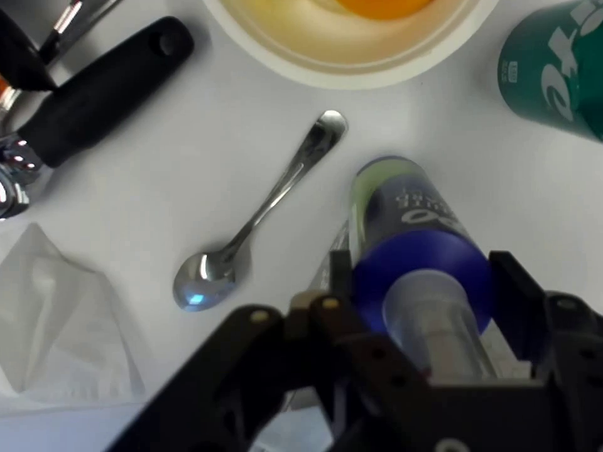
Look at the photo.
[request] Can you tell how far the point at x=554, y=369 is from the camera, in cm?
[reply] 9.0 cm
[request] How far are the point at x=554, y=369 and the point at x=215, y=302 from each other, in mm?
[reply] 263 mm
